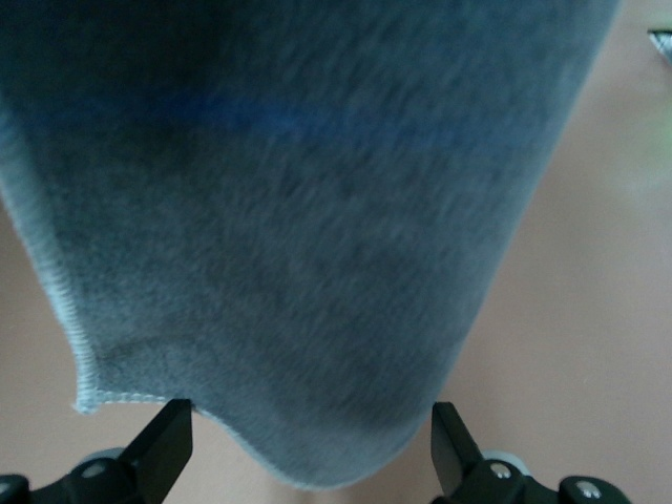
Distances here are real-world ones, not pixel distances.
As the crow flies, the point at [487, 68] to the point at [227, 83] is 6.8 cm.
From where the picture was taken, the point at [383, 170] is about 12.3 cm away.
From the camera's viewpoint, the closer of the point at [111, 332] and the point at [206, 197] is the point at [206, 197].
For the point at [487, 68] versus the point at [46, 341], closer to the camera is the point at [487, 68].
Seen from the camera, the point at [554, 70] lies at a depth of 10.6 cm.
